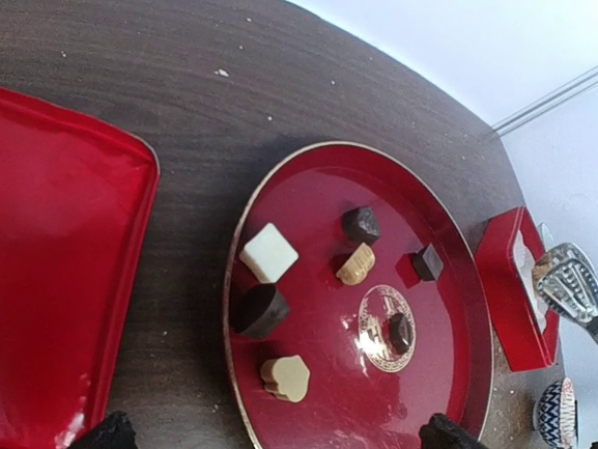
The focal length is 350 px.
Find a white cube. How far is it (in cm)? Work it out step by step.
Location: (268, 252)
Edges: (251, 237), (284, 272)
Span in the image = sqrt((284 - 251)^2 + (272 - 237)^2) = 48 px
True span: about 2.8 cm
Distance = focal length * true span / span in the image = 350 * 2.8 / 48 = 20.4 cm
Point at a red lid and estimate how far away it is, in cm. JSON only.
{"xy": [28, 268], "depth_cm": 14.3}
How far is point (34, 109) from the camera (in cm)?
16.0
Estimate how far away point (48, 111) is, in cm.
16.3
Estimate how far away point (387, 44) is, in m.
0.465
